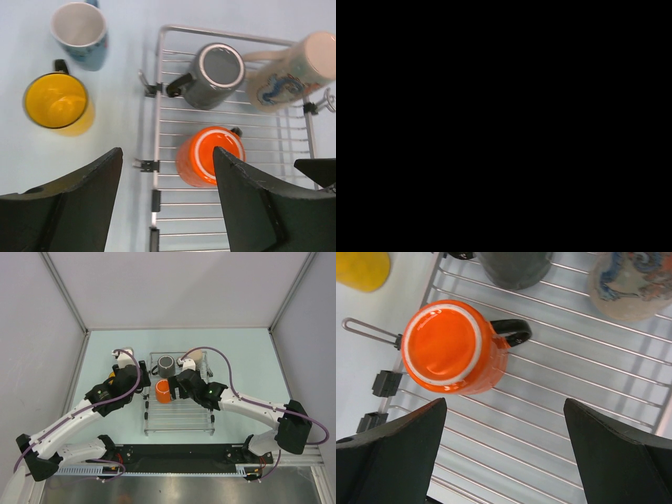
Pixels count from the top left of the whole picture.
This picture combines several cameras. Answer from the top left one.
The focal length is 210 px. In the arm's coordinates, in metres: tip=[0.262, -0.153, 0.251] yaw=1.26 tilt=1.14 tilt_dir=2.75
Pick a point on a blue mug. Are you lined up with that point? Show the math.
Blue mug: pixel (81, 34)
Going straight down, the gripper lands at: (148, 167)
Error right in the picture ≈ -0.127 m
Error up in the picture ≈ 0.243 m
Picture right, in the arm's axes = (cos(yaw), sin(yaw)) = (cos(1.26), sin(1.26)) = (0.306, 0.952)
Picture up, in the arm's axes = (-sin(yaw), cos(yaw)) = (-0.952, 0.306)
Move = error right × picture right + error up × picture up = -0.127 × (0.306, 0.952) + 0.243 × (-0.952, 0.306) = (-0.270, -0.047) m
Target = tip + move = (0.262, -0.153) + (-0.270, -0.047) = (-0.008, -0.200) m
Length of the move = √((-0.270)² + (-0.047)²) = 0.274 m
Lined up (within 0.02 m)? 0.274 ≥ 0.02, so no
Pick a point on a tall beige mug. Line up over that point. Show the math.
Tall beige mug: pixel (291, 73)
Going straight down, the gripper lands at: (148, 167)
Error right in the picture ≈ 0.202 m
Error up in the picture ≈ 0.132 m
Picture right, in the arm's axes = (cos(yaw), sin(yaw)) = (cos(1.26), sin(1.26)) = (0.306, 0.952)
Picture up, in the arm's axes = (-sin(yaw), cos(yaw)) = (-0.952, 0.306)
Move = error right × picture right + error up × picture up = 0.202 × (0.306, 0.952) + 0.132 × (-0.952, 0.306) = (-0.064, 0.233) m
Target = tip + move = (0.262, -0.153) + (-0.064, 0.233) = (0.198, 0.080) m
Length of the move = √((-0.064)² + 0.233²) = 0.242 m
Lined up already (within 0.02 m)? 0.242 ≥ 0.02, so no
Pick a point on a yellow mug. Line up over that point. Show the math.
Yellow mug: pixel (56, 102)
Going straight down, the gripper lands at: (148, 167)
Error right in the picture ≈ -0.163 m
Error up in the picture ≈ 0.116 m
Picture right, in the arm's axes = (cos(yaw), sin(yaw)) = (cos(1.26), sin(1.26)) = (0.306, 0.952)
Picture up, in the arm's axes = (-sin(yaw), cos(yaw)) = (-0.952, 0.306)
Move = error right × picture right + error up × picture up = -0.163 × (0.306, 0.952) + 0.116 × (-0.952, 0.306) = (-0.160, -0.120) m
Target = tip + move = (0.262, -0.153) + (-0.160, -0.120) = (0.102, -0.273) m
Length of the move = √((-0.160)² + (-0.120)²) = 0.200 m
Lined up already (within 0.02 m)? 0.200 ≥ 0.02, so no
